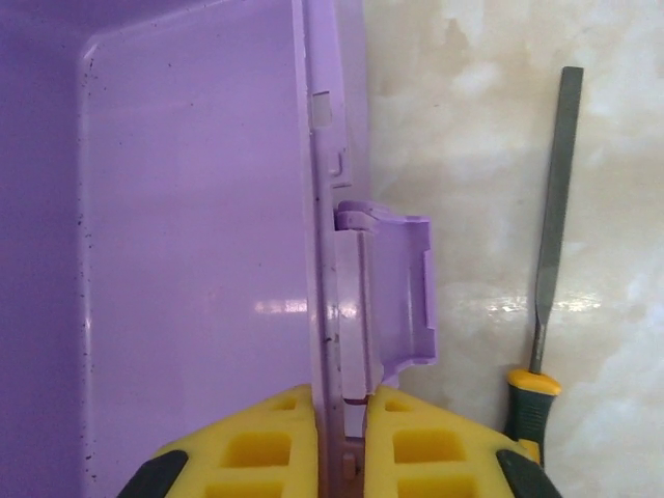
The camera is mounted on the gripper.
1. Say whether the point at (194, 463) sits closer to the lens than the point at (36, 161) does. Answer yes or no.
Yes.
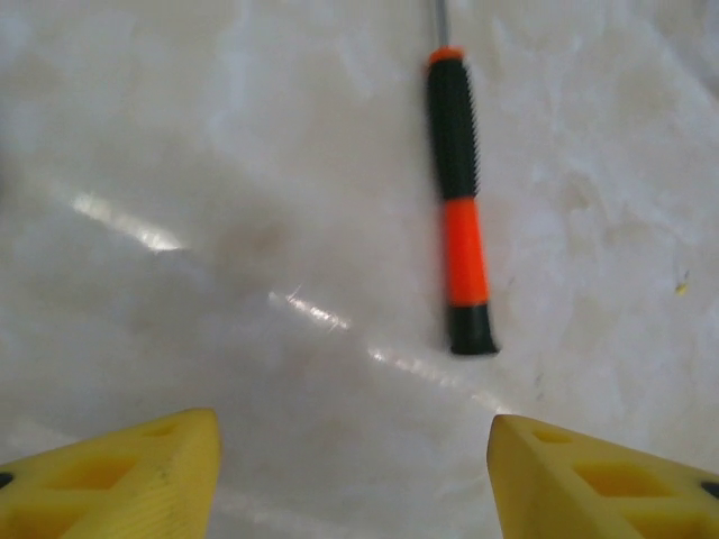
2. Say whether the point at (125, 426) sits closer to the lens than the point at (449, 430) does. Answer yes or no.
Yes.
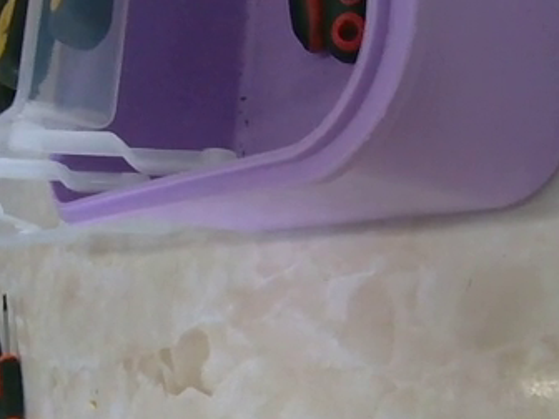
3. Say whether the point at (243, 153) sits closer to the lens than the point at (228, 187) does. Answer yes or no.
No.
